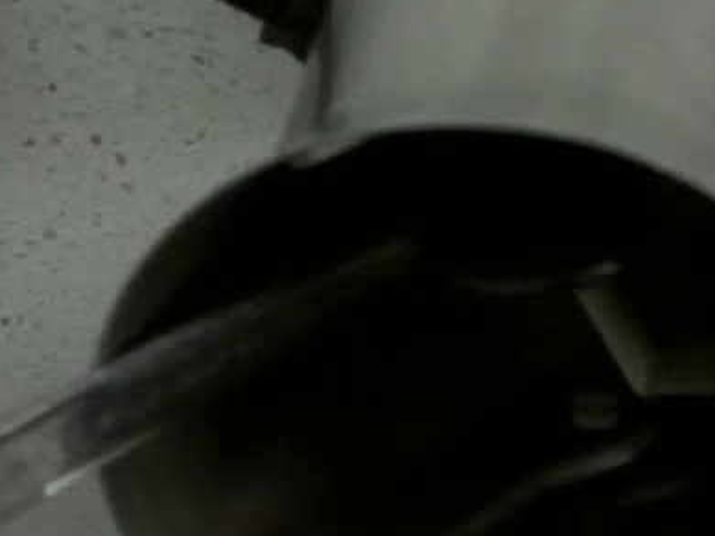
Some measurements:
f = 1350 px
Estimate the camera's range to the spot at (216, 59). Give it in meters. The camera is 0.328 m from the spot at (216, 59).
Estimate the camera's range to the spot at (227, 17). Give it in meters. The camera is 0.320 m from the spot at (227, 17).
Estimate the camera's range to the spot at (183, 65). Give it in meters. The camera is 0.331 m from the spot at (183, 65).
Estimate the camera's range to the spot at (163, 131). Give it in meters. The camera is 0.345 m from the spot at (163, 131).
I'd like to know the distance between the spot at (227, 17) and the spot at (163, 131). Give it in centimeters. Around 4.0 cm.
